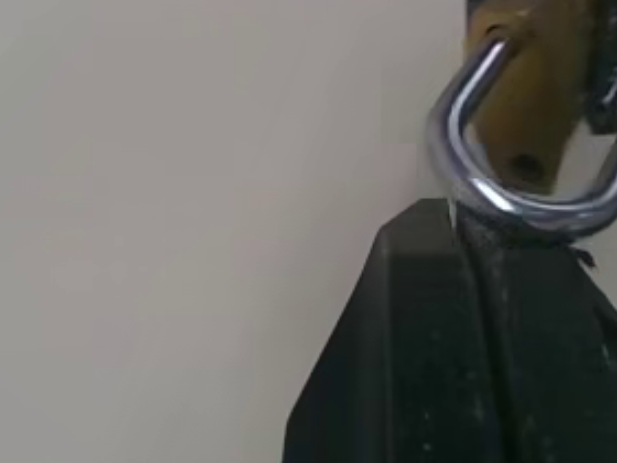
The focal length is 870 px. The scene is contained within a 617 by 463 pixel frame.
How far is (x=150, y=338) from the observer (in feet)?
0.763

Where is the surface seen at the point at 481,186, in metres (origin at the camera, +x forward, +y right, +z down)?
(0.082, 0.017, -0.004)

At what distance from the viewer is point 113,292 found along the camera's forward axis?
0.246m

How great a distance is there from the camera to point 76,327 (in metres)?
0.237

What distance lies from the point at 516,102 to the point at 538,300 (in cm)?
3.3

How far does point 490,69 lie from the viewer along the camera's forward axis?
92 mm

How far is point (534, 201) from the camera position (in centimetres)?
8.0

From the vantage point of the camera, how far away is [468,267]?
0.076 metres

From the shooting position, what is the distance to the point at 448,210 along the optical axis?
0.084m

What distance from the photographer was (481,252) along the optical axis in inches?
3.05

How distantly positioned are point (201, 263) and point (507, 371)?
0.194m

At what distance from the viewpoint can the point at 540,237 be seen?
7.9 cm

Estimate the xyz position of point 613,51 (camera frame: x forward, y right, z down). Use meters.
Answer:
(0.096, 0.035, -0.021)

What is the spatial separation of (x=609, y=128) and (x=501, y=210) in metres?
0.029

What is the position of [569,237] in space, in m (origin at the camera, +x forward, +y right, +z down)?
(0.080, 0.025, 0.001)
